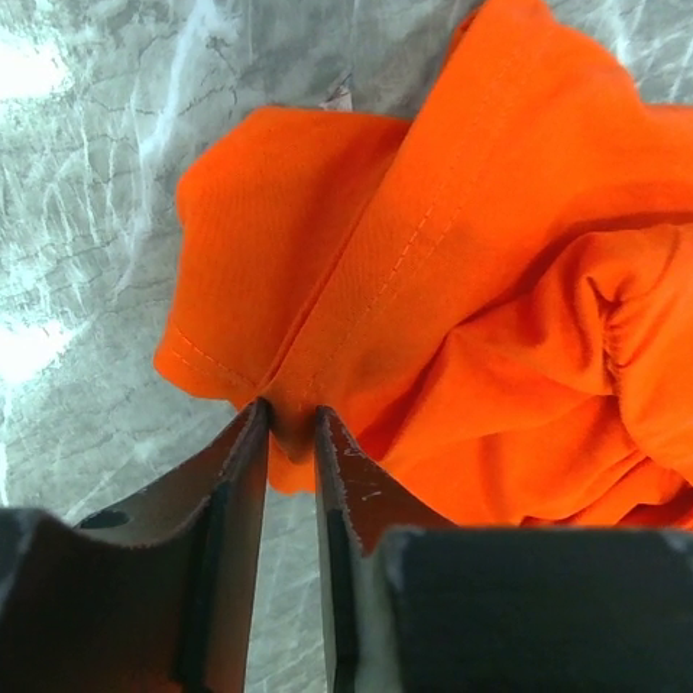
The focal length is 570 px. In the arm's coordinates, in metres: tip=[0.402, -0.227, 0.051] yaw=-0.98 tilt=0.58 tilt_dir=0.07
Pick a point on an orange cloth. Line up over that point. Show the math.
Orange cloth: at (520, 279)
Spot straight below the gripper: (288, 411)
Gap right in the picture ≈ 0.067 m
Gap up in the picture ≈ 0.031 m
Picture right, in the arm's axes = (cos(yaw), sin(yaw)) = (cos(-0.98), sin(-0.98)) = (0.557, -0.830)
Picture up, in the arm's axes = (-sin(yaw), cos(yaw)) = (0.830, 0.557)
Move = gap right * picture right + gap up * picture up = 0.067 * (0.557, -0.830) + 0.031 * (0.830, 0.557) = (0.063, -0.038) m
Target = tip + move = (0.402, -0.227) + (0.063, -0.038) = (0.465, -0.265) m
Distance to move = sqrt(0.063^2 + (-0.038)^2) = 0.074 m
Lined up before moving (within 0.02 m)? 0.074 >= 0.02, so no
